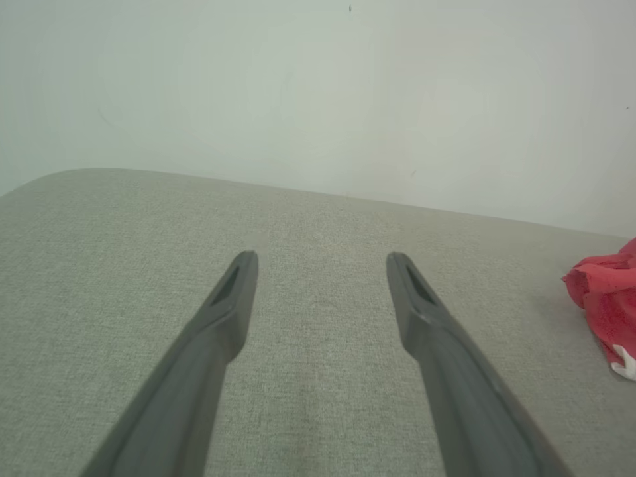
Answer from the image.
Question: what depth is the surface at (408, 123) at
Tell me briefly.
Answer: Estimated at 24 in.

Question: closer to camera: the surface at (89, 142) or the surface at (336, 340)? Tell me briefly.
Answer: the surface at (336, 340)

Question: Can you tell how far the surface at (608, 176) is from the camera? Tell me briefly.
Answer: It's 27 in away.

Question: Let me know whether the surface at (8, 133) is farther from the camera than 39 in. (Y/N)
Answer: N

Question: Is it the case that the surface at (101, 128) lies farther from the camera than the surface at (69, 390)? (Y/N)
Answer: Y

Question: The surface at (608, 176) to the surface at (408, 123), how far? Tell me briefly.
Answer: That's roughly 19 in.

